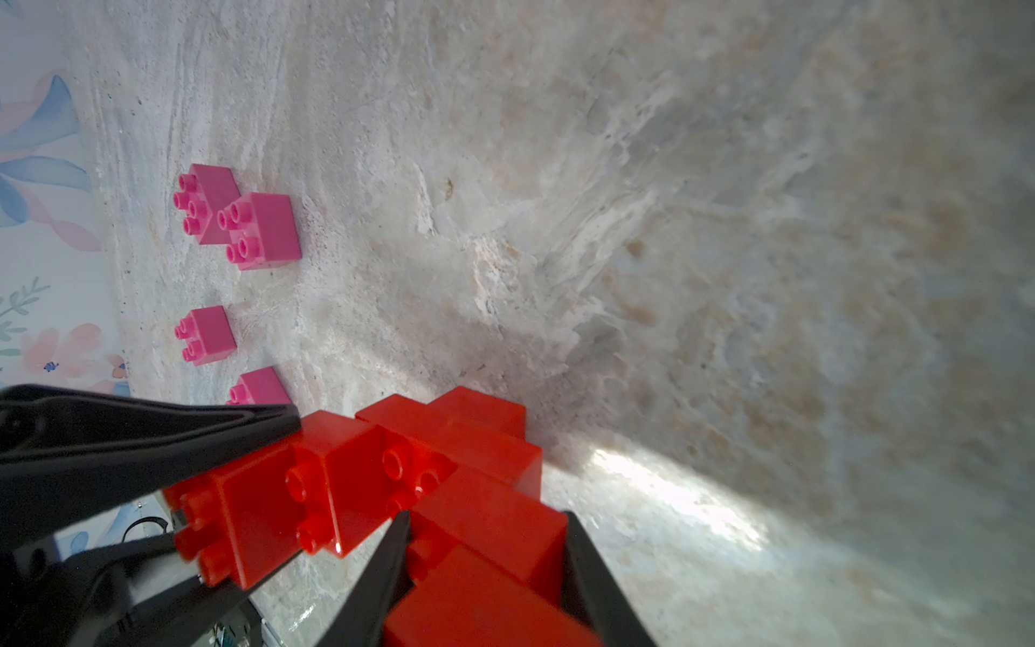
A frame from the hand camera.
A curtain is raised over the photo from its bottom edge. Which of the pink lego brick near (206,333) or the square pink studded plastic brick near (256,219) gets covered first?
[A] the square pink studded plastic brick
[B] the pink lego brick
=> [B] the pink lego brick
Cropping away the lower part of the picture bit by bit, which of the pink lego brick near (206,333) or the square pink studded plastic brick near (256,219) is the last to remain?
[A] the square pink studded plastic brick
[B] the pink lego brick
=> [A] the square pink studded plastic brick
